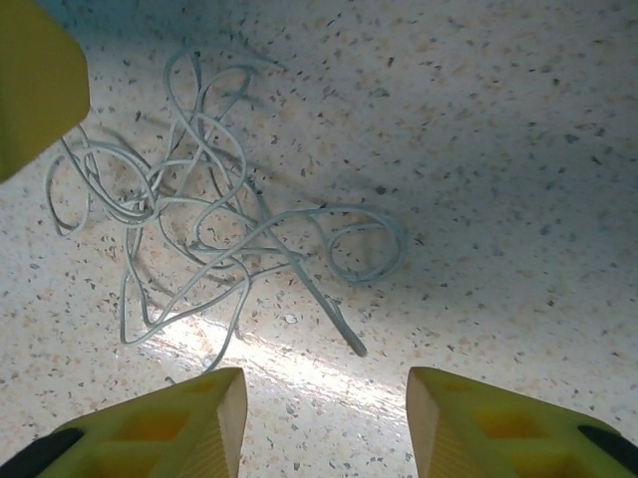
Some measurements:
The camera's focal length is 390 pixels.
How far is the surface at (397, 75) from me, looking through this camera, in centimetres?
14.6
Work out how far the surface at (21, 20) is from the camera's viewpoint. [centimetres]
6.1
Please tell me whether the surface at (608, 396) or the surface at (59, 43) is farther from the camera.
surface at (608, 396)
